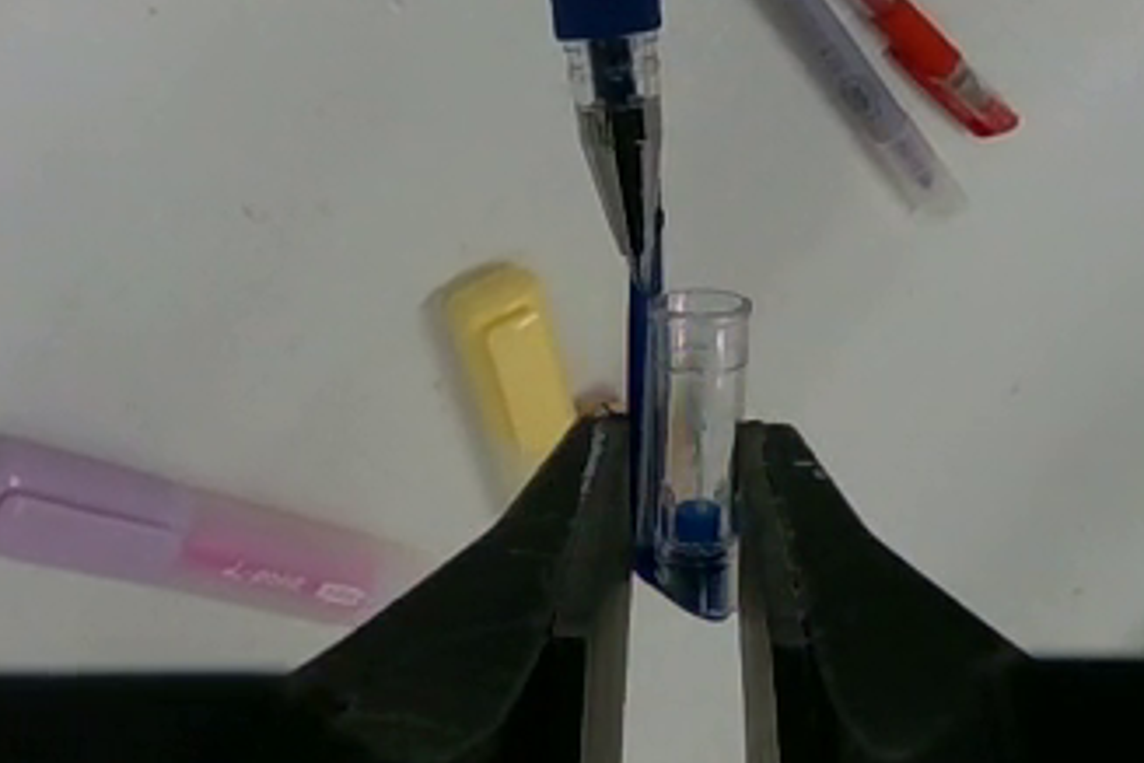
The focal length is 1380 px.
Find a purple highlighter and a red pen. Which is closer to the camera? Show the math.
Purple highlighter: at (36, 505), depth ≈ 27.9 cm
Red pen: at (921, 50), depth ≈ 35.7 cm
Comparison: 27.9 < 35.7
Closer: purple highlighter
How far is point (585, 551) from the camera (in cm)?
10.2
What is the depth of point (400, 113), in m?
0.297
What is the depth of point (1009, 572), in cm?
51.2
